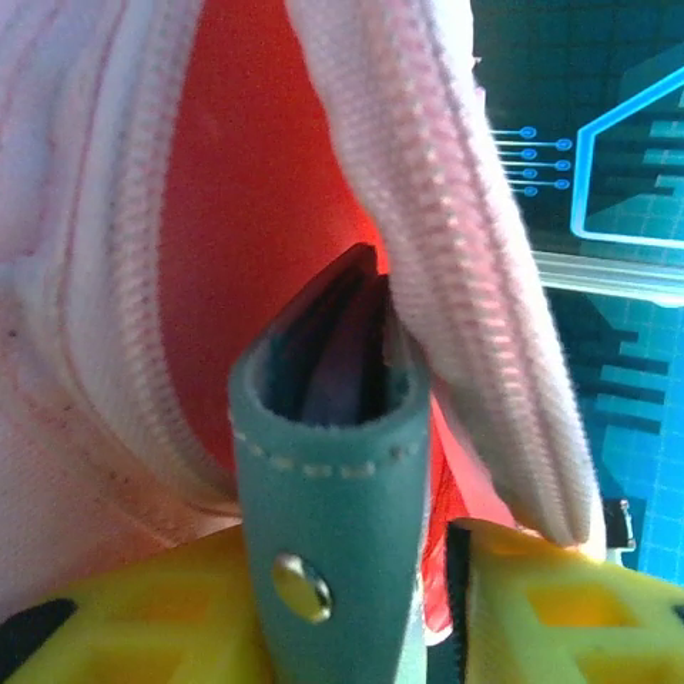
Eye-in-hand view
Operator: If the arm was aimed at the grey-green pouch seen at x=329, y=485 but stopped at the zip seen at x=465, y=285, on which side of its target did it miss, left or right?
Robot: right
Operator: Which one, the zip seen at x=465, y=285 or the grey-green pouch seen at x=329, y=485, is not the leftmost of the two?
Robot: the zip
